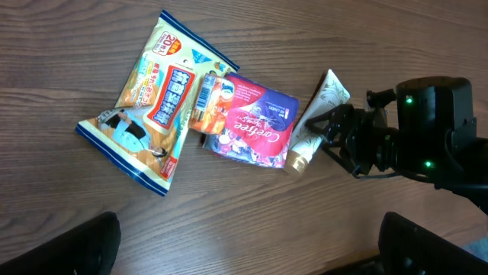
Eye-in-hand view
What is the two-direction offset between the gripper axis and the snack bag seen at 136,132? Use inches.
Go 5.5 inches left and 2.4 inches down.
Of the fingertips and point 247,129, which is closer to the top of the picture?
Point 247,129 is closer to the top edge than the fingertips.
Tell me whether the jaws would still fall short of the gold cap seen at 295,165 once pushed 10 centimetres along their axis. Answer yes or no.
yes
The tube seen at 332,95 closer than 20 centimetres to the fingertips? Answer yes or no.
no
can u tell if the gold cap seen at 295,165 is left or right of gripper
My answer: right.
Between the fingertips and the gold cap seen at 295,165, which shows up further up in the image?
The gold cap seen at 295,165 is further up in the image.
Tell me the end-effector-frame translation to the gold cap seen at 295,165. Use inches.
Move 3.4 inches right, 6.0 inches down and 11.2 inches forward.
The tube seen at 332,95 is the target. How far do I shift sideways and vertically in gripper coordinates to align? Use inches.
The alignment correction needed for the tube seen at 332,95 in gripper coordinates is 6.6 inches right and 2.5 inches down.
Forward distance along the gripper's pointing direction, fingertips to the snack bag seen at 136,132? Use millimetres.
Looks like 218 millimetres.
